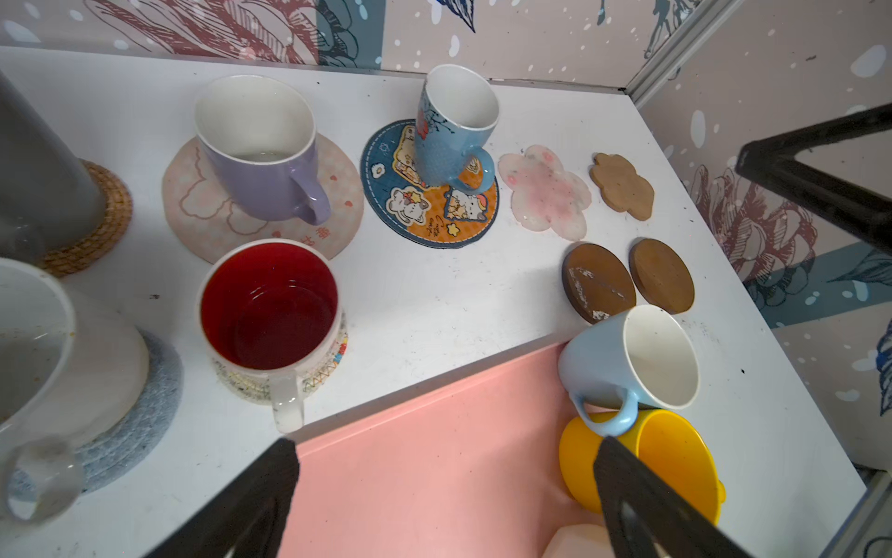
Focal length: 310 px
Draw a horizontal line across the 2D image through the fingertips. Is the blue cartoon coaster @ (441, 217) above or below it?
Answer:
above
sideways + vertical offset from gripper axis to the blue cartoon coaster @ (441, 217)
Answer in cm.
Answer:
left: 0.3 centimetres / down: 2.7 centimetres
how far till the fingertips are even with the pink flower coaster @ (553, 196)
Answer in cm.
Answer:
38.8 centimetres
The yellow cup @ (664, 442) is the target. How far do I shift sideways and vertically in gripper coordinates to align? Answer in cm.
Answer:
right: 19.1 centimetres / down: 15.7 centimetres
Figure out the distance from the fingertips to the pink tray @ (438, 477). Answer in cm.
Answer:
20.8 centimetres
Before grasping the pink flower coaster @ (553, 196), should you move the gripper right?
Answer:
yep
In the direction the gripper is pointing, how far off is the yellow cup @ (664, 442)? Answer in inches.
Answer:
4.6 inches
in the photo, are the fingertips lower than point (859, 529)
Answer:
nope
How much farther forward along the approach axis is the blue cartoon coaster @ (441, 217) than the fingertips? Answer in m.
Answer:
0.301 metres
